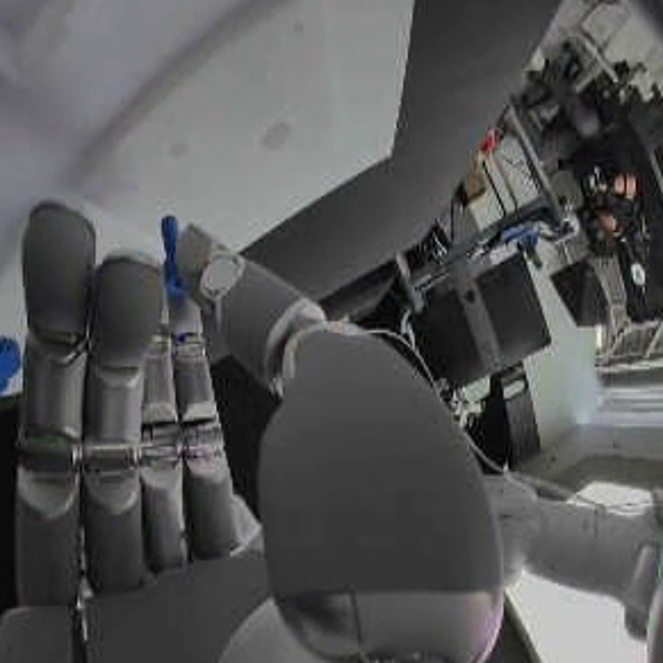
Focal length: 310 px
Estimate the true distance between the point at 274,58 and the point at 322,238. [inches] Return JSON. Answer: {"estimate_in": 9.4}
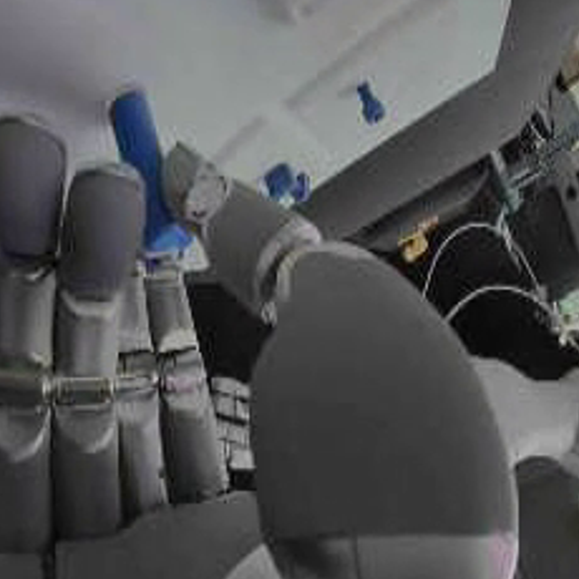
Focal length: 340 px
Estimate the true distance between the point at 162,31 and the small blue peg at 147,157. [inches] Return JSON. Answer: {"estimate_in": 1.6}
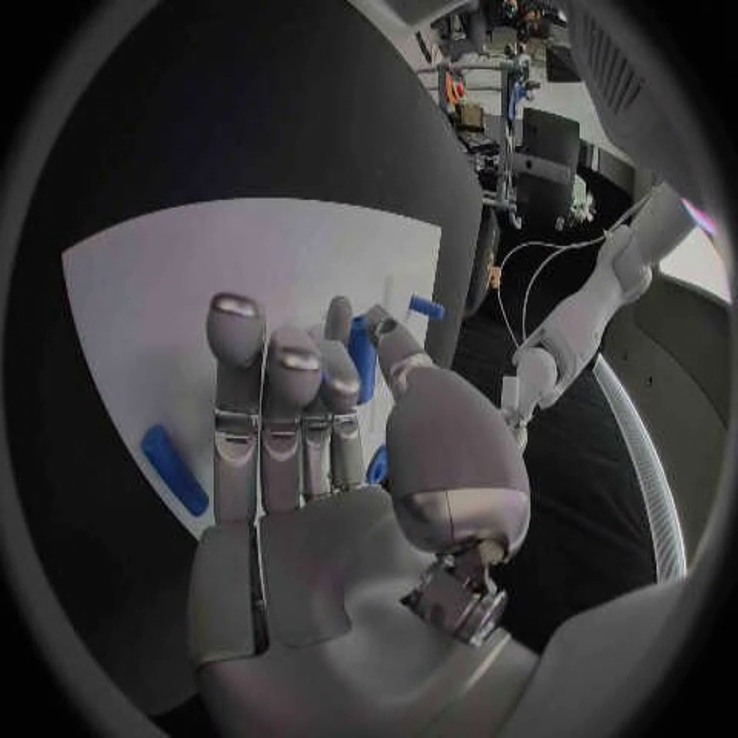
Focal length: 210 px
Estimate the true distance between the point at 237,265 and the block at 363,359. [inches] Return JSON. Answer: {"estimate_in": 4.0}
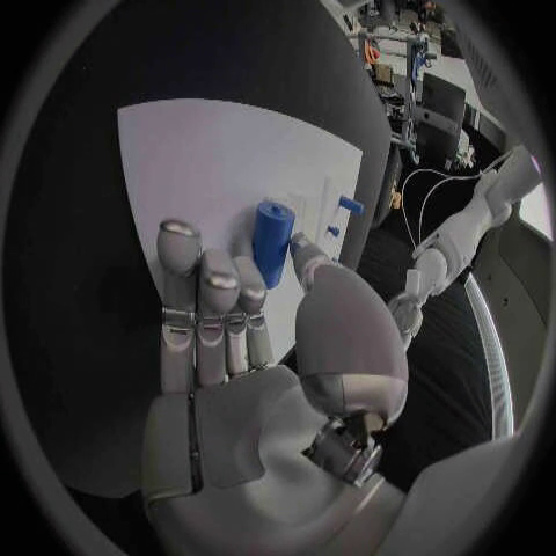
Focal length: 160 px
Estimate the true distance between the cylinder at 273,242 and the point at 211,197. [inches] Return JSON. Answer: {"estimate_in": 2.3}
